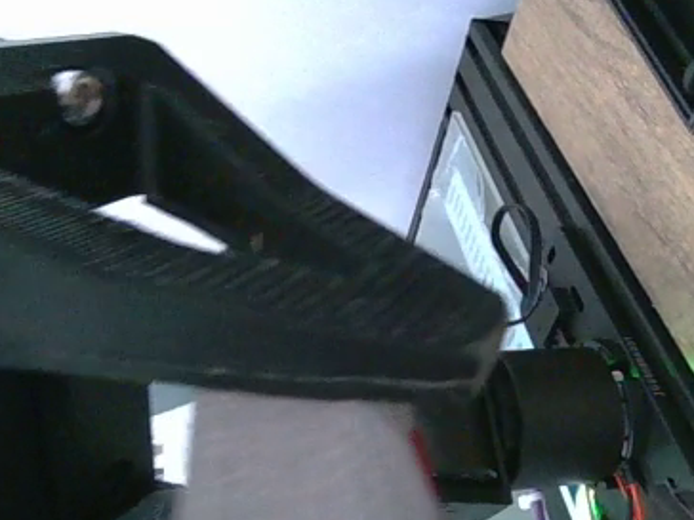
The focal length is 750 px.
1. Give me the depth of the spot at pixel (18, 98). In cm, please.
9.2 centimetres
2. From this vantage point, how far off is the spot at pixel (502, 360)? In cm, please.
32.1 centimetres
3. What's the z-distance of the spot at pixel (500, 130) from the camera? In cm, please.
48.1 centimetres
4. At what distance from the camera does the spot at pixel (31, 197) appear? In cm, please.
7.4 centimetres
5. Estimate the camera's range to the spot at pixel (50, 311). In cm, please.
7.0 centimetres
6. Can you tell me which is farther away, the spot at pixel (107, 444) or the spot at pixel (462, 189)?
the spot at pixel (462, 189)
